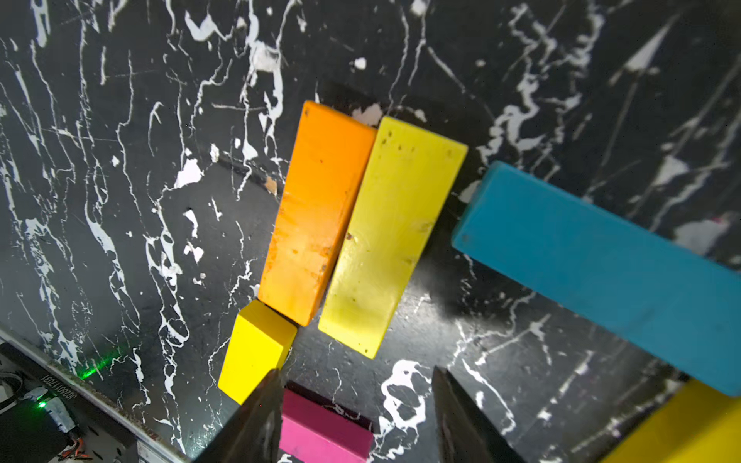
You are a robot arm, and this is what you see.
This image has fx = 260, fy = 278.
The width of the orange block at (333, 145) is 3.0 cm.
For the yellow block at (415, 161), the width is 2.9 cm.
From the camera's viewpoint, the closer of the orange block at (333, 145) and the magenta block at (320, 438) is the orange block.
